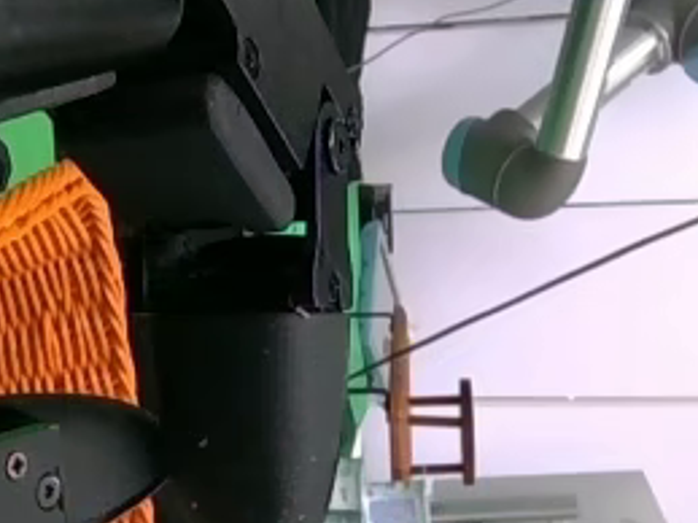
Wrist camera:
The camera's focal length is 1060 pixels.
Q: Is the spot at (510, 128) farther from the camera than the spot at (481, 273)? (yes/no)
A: no
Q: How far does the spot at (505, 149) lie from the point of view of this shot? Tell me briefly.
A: It's about 1.53m away.
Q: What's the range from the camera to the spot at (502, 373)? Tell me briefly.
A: 2.10m.
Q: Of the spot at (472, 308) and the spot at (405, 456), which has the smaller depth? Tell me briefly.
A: That would be the spot at (405, 456).
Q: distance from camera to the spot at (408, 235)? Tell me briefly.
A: 2.11m, roughly.
